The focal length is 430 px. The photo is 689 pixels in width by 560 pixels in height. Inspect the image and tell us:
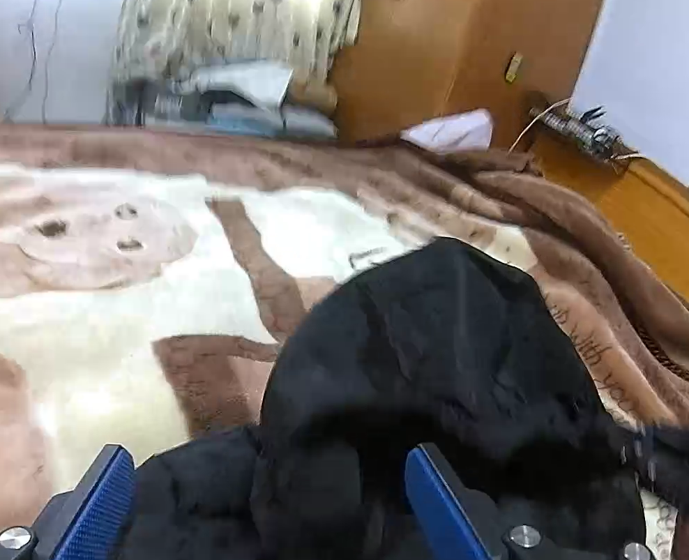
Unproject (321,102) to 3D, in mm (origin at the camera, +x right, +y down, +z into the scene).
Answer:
(-66, -651, 1484)

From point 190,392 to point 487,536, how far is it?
300 millimetres

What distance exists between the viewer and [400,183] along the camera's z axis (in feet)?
3.266

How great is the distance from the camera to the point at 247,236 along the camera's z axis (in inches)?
22.98

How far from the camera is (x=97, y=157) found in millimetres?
658

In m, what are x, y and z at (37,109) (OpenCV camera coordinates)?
(-1.128, -0.709, 1.245)

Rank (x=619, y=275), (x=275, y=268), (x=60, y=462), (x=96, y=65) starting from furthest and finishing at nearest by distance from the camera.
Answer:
(x=96, y=65)
(x=619, y=275)
(x=275, y=268)
(x=60, y=462)

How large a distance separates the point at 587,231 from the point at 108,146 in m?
0.915

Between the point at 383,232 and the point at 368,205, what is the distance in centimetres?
10.0

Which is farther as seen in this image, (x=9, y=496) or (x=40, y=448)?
(x=40, y=448)

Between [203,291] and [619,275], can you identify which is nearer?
[203,291]

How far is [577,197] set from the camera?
2.494 feet

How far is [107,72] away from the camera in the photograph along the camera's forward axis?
51.12 inches

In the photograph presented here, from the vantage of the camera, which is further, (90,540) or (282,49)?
(282,49)

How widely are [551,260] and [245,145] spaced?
666mm

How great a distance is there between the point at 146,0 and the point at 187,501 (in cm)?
154.6

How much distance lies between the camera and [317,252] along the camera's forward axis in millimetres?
609

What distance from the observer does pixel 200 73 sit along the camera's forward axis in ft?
4.505

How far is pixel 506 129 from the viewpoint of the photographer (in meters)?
1.212

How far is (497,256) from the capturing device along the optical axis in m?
0.808

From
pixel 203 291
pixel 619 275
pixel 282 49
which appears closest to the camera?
pixel 203 291

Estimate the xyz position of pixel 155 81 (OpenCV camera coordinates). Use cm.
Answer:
(-63.4, -73.4, 131.2)

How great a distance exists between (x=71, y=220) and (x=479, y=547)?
0.585 meters
